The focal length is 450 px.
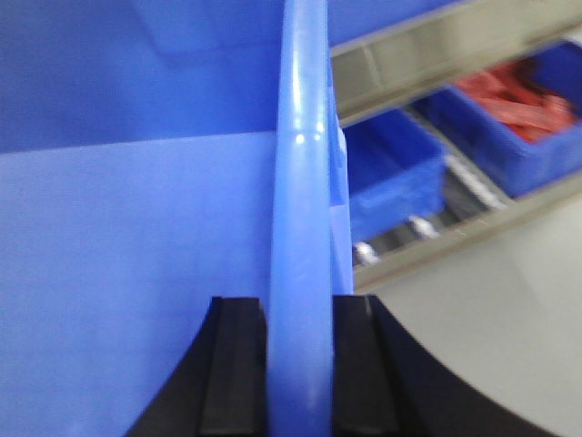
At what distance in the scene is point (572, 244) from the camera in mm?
963

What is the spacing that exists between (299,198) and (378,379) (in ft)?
0.132

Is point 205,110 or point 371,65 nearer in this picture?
point 205,110

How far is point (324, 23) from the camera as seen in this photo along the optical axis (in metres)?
0.119

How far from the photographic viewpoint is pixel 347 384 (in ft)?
0.278

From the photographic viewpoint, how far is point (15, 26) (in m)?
0.229

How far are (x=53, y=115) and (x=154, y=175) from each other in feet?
0.242

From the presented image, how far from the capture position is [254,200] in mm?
305

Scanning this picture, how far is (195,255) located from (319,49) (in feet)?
0.712

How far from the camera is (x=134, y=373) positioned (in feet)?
0.892

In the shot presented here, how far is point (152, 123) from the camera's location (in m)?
0.312

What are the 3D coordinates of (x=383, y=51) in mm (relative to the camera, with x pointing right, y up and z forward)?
(101, 165, 483)

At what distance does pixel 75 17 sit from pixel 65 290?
17.1 cm

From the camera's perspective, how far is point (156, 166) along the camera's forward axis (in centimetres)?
32.6

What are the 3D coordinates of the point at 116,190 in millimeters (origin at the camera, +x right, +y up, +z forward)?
(-123, 11, 323)

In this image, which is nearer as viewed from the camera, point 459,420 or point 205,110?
point 459,420

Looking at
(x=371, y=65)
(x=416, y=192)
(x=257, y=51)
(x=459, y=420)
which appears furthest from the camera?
(x=416, y=192)

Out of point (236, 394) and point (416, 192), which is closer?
point (236, 394)

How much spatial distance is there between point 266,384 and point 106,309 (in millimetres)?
234

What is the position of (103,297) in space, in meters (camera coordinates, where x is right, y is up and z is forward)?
(-0.121, -0.060, 0.296)

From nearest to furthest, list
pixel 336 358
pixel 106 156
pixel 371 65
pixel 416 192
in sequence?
1. pixel 336 358
2. pixel 106 156
3. pixel 371 65
4. pixel 416 192

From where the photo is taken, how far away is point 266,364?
9.2 cm

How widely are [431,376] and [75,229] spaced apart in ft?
0.965
